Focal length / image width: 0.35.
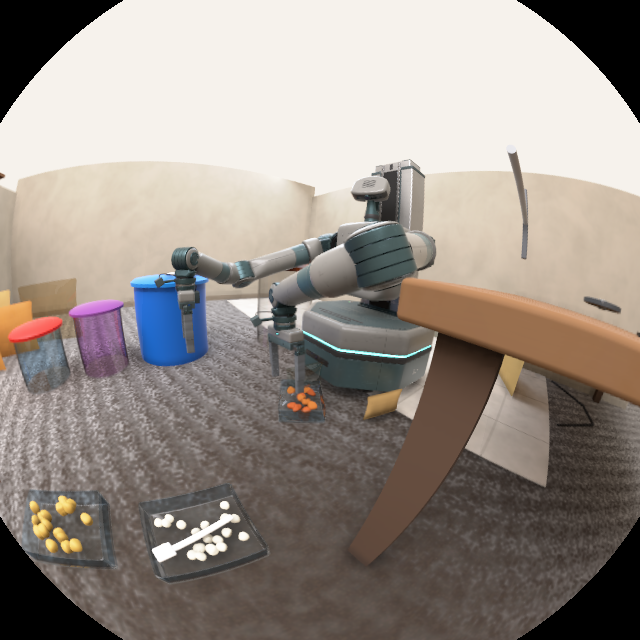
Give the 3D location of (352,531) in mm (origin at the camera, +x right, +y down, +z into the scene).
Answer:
(61, 399, 292)

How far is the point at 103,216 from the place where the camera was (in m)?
1.252

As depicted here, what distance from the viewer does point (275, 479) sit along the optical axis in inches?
16.12

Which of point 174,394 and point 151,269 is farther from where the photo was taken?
point 151,269

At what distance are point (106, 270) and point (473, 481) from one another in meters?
2.761

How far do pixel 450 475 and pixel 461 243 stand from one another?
1467 mm

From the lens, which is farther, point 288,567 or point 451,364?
point 288,567

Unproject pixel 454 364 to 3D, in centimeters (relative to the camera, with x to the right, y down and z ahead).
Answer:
(9.4, 3.1, 13.7)

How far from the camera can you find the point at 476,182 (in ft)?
3.676

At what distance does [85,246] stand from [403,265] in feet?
8.372

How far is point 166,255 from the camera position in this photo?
178.8cm

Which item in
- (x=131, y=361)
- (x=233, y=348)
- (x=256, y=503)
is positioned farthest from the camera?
(x=233, y=348)

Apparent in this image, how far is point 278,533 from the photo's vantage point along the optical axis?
0.278 m

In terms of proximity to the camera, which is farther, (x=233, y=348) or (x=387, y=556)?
(x=233, y=348)

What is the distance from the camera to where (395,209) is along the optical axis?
867 mm

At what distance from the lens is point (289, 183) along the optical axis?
7.742 feet

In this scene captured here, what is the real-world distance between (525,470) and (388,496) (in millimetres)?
581

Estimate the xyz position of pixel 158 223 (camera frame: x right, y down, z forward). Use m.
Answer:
(-1.547, -0.925, 1.644)

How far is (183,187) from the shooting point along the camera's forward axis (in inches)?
66.12

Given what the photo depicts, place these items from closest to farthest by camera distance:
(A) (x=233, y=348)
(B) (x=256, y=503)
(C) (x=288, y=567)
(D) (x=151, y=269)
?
(C) (x=288, y=567) < (B) (x=256, y=503) < (A) (x=233, y=348) < (D) (x=151, y=269)

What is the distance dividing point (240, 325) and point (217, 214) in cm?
134.0

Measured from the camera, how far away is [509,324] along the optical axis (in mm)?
88

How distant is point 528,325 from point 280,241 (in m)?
2.671
